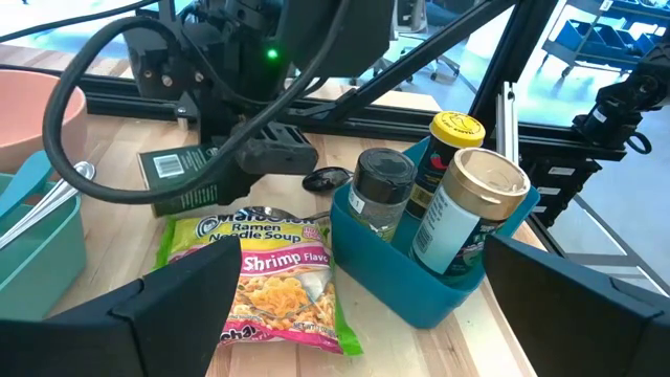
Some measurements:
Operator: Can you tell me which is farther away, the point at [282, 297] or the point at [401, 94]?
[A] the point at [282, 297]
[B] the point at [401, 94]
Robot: [B] the point at [401, 94]
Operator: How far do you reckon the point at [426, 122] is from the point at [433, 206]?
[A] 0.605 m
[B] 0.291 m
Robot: [B] 0.291 m
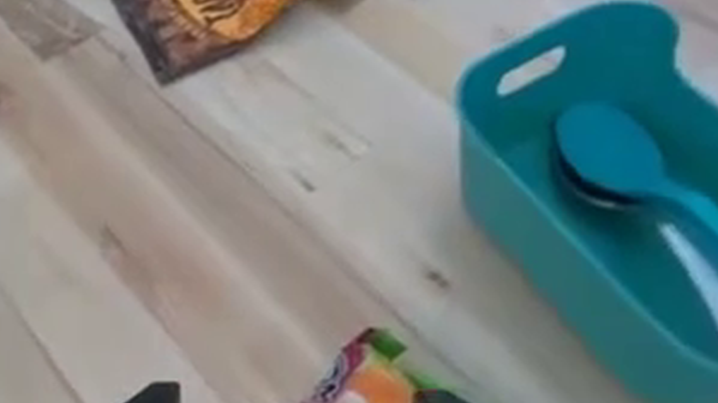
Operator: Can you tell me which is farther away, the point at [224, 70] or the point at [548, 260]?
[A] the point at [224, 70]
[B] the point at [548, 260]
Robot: [A] the point at [224, 70]
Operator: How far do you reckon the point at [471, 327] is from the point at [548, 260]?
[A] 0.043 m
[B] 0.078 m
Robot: [A] 0.043 m
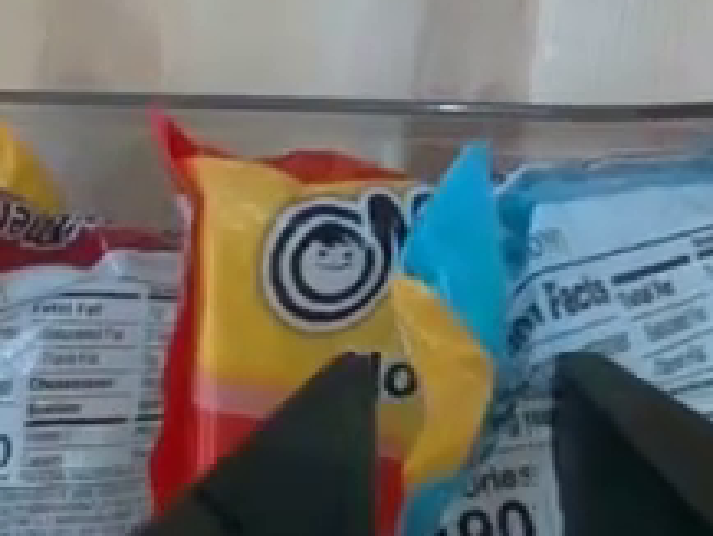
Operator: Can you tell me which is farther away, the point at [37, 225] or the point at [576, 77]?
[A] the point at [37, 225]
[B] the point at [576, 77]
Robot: [B] the point at [576, 77]
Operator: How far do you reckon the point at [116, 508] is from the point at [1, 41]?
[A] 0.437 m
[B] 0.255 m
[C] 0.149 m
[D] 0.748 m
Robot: [C] 0.149 m
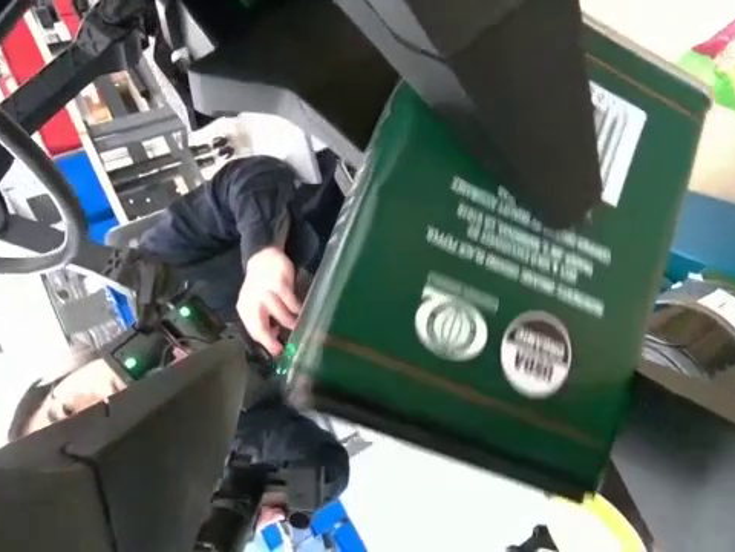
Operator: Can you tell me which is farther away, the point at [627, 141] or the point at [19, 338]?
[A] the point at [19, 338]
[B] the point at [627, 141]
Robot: [A] the point at [19, 338]
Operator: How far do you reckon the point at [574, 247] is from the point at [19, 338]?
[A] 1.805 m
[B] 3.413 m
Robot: [B] 3.413 m
